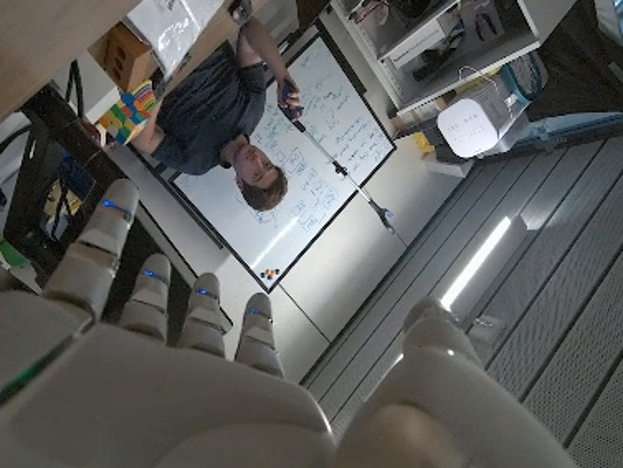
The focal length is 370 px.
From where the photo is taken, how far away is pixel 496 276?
201.3cm

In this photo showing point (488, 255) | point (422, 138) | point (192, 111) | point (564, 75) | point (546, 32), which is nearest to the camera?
point (192, 111)

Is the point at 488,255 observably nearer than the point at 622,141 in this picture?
Yes

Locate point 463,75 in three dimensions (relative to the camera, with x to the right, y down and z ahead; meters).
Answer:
(0.778, -0.754, 2.064)

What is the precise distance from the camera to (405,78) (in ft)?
8.25

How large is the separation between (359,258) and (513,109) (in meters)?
1.15

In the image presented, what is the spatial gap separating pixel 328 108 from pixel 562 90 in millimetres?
1302

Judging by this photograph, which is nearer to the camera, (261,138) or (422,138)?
(261,138)

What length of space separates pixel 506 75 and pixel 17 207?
2.20 metres

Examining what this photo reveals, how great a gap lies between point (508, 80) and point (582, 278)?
98.2cm

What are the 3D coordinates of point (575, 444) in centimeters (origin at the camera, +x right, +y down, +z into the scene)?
(85.6, 63.8, 123.7)

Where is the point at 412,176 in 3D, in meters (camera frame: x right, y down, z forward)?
(0.705, -0.371, 2.740)

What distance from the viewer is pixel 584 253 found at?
1785 millimetres

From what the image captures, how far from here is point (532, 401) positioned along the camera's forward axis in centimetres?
141.7

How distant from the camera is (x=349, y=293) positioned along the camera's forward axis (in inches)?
99.76

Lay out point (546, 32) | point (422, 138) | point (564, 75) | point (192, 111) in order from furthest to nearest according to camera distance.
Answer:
1. point (422, 138)
2. point (564, 75)
3. point (546, 32)
4. point (192, 111)

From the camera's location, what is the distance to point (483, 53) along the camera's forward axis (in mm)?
2076

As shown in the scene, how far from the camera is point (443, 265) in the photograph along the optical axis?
2.35m

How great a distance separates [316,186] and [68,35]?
1.82 m

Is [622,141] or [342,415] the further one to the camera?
[622,141]

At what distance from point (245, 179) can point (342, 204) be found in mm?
815

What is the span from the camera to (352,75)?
227.0cm

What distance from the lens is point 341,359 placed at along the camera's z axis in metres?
2.28
